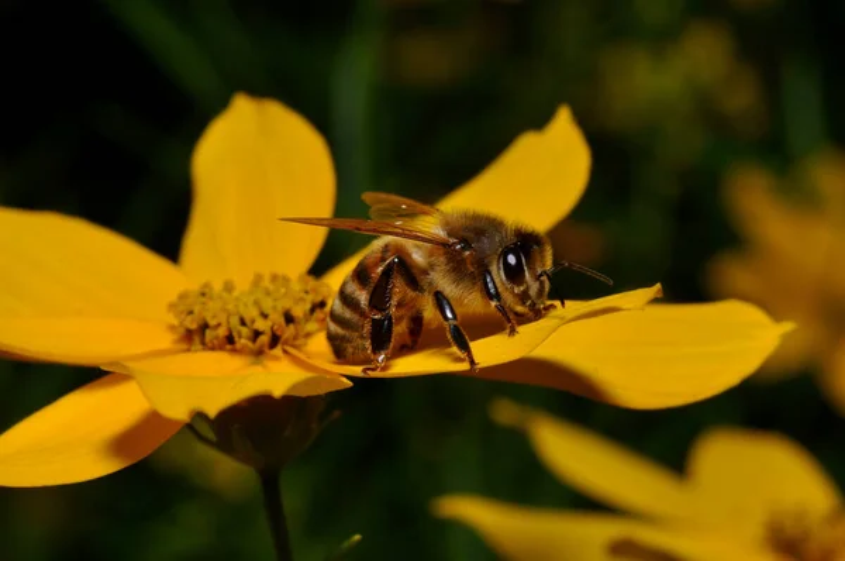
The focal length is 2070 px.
[request] Give me the range from the camera to the honey bee. [inches] A rough figure will do.
[reply] 4 inches.
